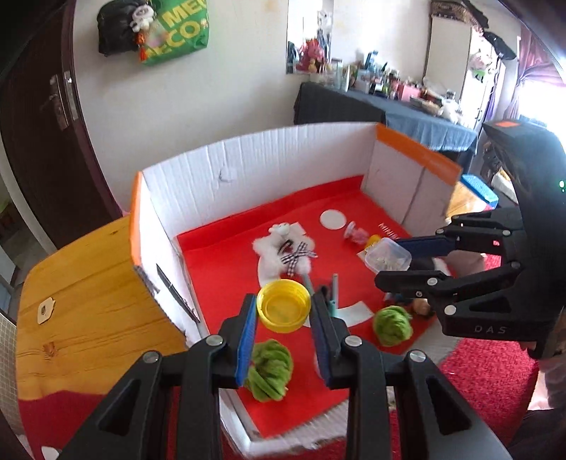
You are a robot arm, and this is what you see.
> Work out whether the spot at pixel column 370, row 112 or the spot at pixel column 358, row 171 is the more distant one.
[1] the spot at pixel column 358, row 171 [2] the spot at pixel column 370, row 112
2
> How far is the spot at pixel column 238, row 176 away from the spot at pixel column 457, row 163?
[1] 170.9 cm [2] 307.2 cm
1
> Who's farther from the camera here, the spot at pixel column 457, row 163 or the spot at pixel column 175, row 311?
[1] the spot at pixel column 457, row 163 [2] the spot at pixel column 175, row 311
1
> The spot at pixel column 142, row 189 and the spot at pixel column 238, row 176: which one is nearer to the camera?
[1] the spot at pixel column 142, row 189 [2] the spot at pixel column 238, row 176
1
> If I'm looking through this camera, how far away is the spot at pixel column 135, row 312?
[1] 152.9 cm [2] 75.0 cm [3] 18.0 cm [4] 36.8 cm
3
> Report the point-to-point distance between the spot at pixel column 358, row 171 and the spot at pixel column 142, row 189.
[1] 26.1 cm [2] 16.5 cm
1
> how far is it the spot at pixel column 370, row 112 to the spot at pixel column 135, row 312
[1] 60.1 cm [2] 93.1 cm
2
